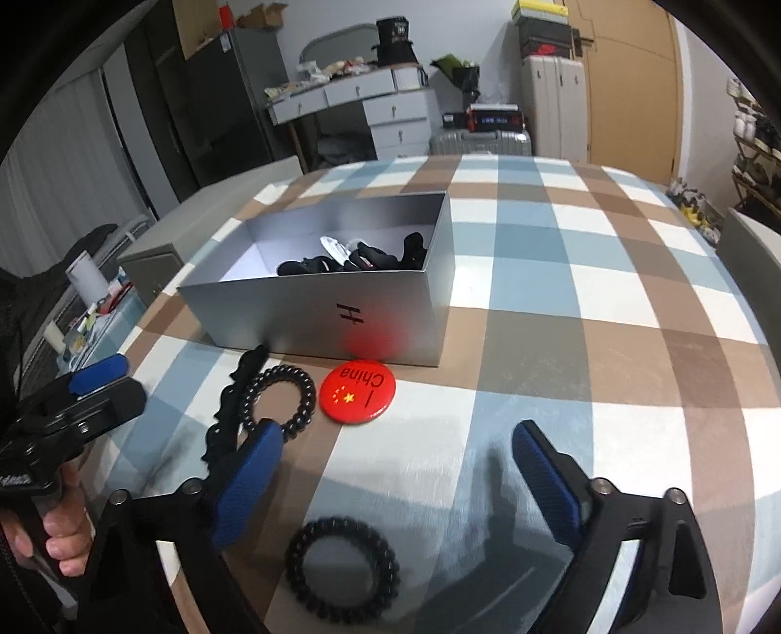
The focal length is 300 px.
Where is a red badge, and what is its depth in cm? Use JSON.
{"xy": [356, 392], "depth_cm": 15.6}
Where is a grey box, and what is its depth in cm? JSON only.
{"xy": [383, 315], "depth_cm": 14.4}
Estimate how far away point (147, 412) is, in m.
0.180
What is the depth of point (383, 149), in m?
1.447
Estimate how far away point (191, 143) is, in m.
1.553
